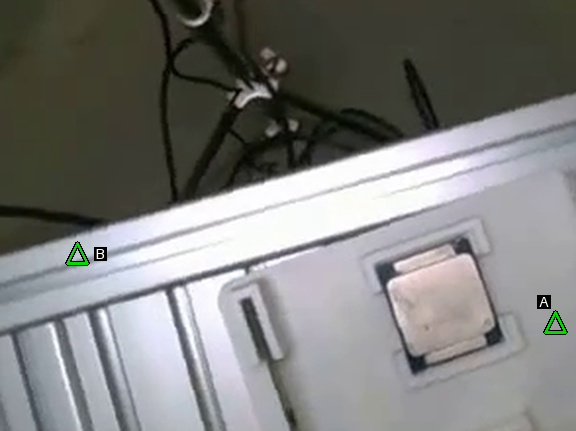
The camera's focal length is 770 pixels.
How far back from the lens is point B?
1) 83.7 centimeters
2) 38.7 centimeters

2)

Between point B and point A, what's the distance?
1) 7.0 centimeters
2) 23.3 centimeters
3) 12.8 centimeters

2)

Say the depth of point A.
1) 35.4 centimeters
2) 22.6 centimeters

1)

